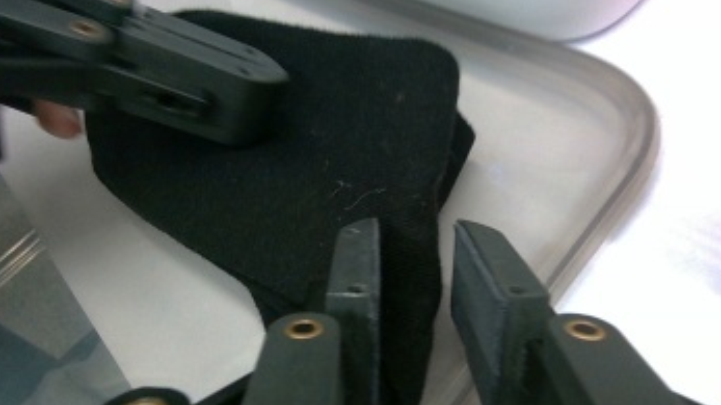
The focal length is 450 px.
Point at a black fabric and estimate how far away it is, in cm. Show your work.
Pixel: (358, 158)
Endpoints: (239, 278), (437, 46)
Apparent span = sqrt((437 - 239)^2 + (278 - 46)^2) = 305 px
Physical span ≈ 7.4 cm
Distance from the camera = focal length * physical span / apparent span = 450 * 7.4 / 305 = 10.9 cm
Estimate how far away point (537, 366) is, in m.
0.071
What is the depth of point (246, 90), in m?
0.120
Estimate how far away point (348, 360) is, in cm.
7.3
